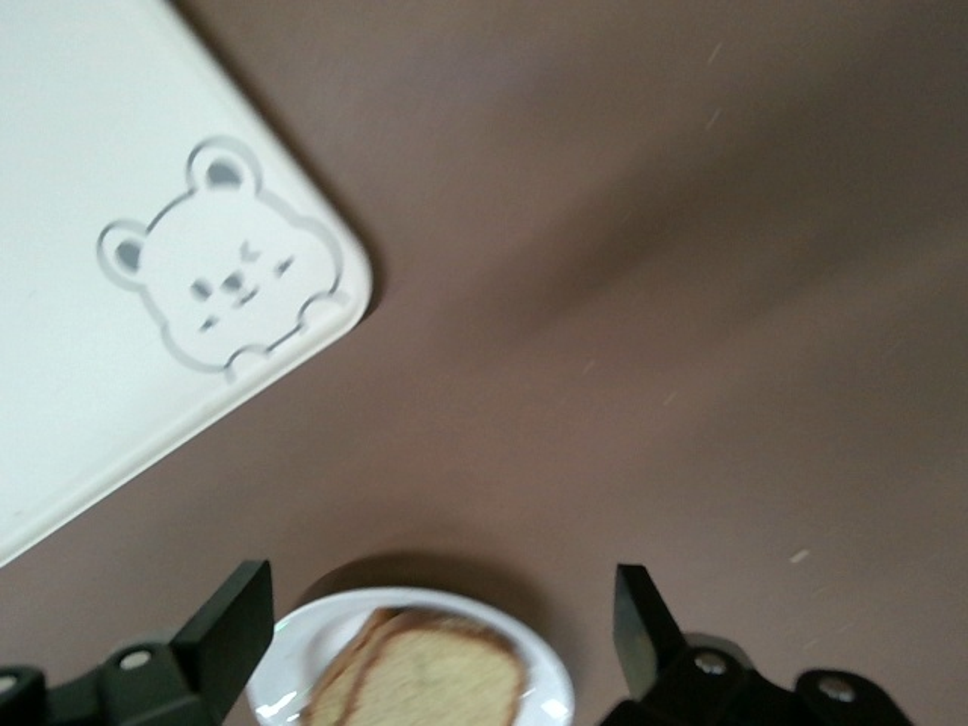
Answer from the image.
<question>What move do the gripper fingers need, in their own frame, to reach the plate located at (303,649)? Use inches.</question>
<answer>left by 4.6 inches, down by 6.6 inches, forward by 9.0 inches</answer>
